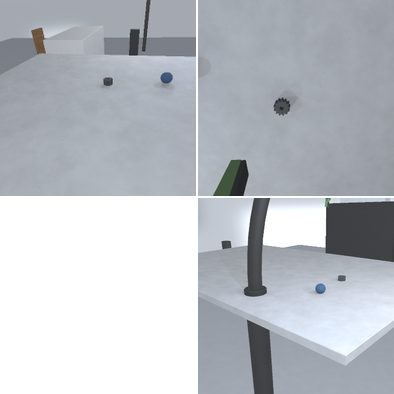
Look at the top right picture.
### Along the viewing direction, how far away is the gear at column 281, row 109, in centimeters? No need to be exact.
41 centimeters

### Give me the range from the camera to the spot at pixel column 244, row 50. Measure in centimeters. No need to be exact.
39 centimeters

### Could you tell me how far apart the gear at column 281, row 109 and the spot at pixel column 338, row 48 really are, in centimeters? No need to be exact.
17 centimeters

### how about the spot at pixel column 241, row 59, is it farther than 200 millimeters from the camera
Yep

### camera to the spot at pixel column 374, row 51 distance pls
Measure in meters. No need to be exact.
0.39 meters

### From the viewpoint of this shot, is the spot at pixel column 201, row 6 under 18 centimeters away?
Nope

